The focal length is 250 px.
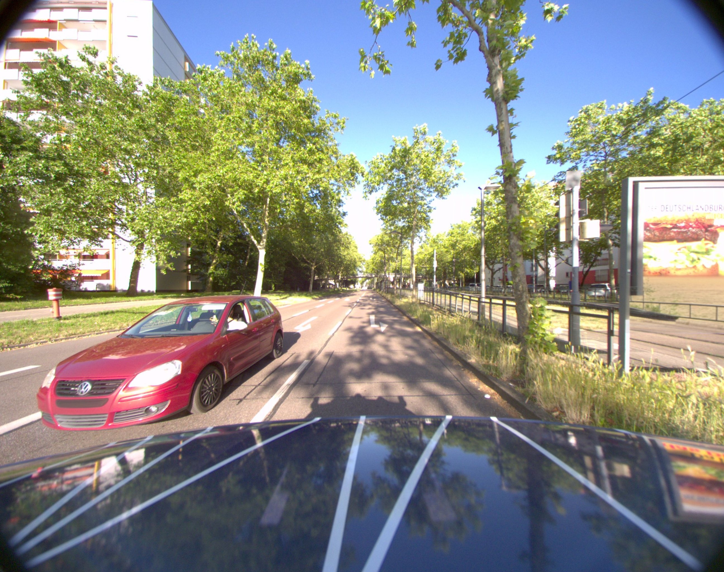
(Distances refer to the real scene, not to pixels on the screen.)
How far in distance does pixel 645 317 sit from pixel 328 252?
42.8 m

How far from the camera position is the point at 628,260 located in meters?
3.22

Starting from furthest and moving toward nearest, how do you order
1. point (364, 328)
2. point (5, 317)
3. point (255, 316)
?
point (5, 317)
point (364, 328)
point (255, 316)

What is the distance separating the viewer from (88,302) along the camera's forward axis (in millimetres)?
16131

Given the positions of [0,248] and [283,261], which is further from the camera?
[283,261]

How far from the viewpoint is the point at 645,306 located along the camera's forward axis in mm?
3154

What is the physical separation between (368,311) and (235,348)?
12.8 m

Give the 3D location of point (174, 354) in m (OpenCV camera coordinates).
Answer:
(-2.42, 0.83, 3.26)

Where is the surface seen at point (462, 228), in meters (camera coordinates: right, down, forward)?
(16.10, -9.86, 41.29)

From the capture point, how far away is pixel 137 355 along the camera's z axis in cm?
319

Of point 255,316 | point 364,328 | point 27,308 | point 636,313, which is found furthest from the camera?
point 27,308

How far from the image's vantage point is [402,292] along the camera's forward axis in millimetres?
27047

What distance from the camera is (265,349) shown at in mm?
5076

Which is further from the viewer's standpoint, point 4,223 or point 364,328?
point 4,223

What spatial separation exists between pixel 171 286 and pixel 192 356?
4379 cm

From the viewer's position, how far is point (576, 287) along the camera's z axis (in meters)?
5.47

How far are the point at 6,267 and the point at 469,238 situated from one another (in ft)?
154

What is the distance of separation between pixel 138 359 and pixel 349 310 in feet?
48.3

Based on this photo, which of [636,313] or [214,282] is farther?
[214,282]

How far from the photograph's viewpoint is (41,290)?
16075 mm

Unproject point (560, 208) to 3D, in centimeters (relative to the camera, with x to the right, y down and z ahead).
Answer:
(452, -183, 583)

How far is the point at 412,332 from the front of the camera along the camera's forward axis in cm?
893

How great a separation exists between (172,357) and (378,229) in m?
25.6
